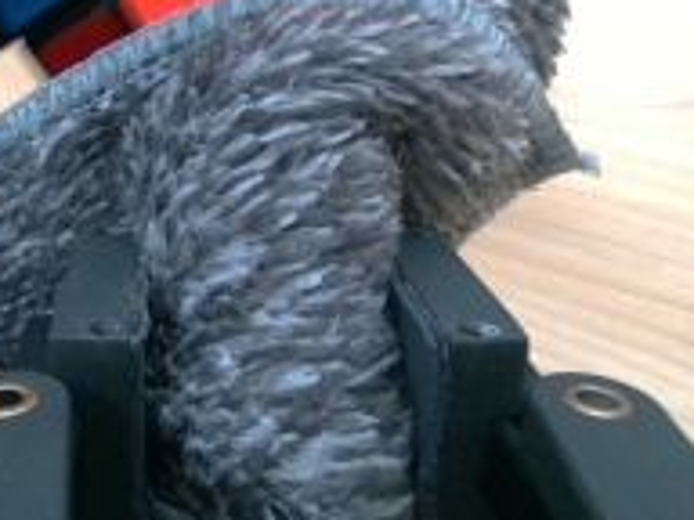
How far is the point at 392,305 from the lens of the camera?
9.0cm

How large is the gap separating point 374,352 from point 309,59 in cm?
3.3

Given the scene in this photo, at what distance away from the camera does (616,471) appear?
0.067 metres

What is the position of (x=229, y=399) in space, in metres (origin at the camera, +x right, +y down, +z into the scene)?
(-0.013, 0.015, 0.082)

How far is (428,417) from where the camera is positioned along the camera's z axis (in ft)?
0.271

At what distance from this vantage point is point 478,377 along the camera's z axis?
7.9 centimetres

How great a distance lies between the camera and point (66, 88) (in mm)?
87

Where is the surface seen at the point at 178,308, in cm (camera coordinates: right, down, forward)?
(-1.9, 0.5, 8.5)

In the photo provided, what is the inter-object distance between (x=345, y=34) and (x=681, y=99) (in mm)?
261

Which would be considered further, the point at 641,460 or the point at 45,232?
the point at 45,232

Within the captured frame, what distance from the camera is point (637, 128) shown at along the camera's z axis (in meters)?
0.308

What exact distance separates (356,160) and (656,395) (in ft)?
0.526

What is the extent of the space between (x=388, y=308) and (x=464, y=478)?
0.76 inches

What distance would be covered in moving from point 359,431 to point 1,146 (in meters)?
0.053

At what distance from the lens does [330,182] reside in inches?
3.45

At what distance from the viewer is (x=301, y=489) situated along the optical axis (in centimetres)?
8.0

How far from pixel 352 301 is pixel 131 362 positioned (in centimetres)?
2.6

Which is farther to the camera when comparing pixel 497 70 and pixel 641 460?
pixel 497 70

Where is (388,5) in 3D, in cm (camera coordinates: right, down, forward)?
(0.4, -2.9, 8.9)

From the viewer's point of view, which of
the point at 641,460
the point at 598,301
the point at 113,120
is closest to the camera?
the point at 641,460

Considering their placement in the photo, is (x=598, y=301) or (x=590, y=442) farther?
(x=598, y=301)

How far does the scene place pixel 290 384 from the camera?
3.26 inches

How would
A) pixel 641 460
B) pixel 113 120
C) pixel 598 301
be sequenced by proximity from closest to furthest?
pixel 641 460 < pixel 113 120 < pixel 598 301
